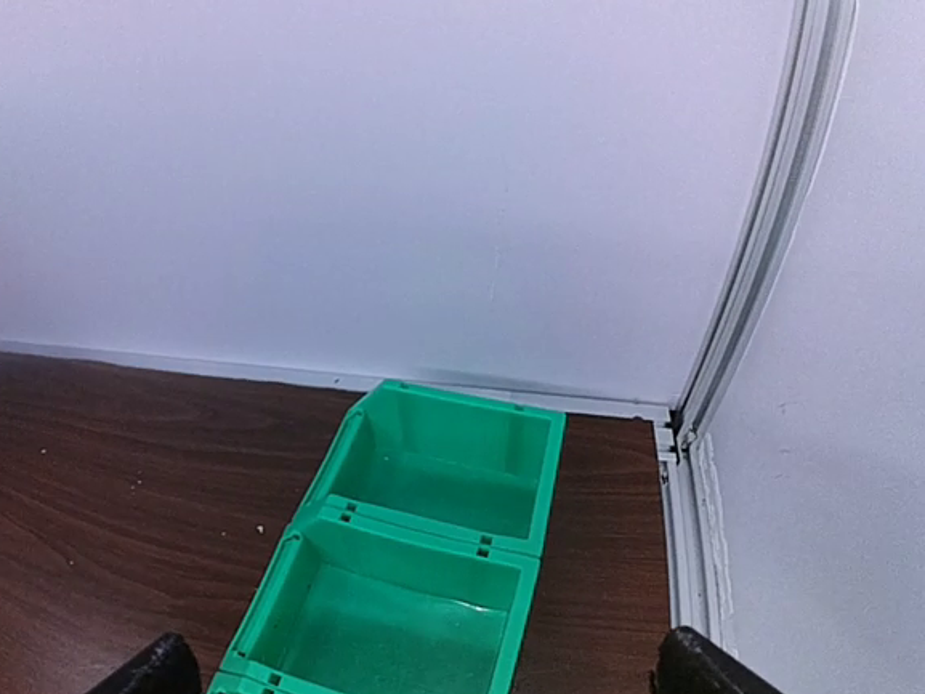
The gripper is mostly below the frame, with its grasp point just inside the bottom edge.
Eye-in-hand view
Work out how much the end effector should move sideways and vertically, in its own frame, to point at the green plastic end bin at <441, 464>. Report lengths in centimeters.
Right: 1.6 centimetres; down: 15.9 centimetres
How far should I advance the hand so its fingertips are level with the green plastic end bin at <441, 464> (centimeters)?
32.6 centimetres
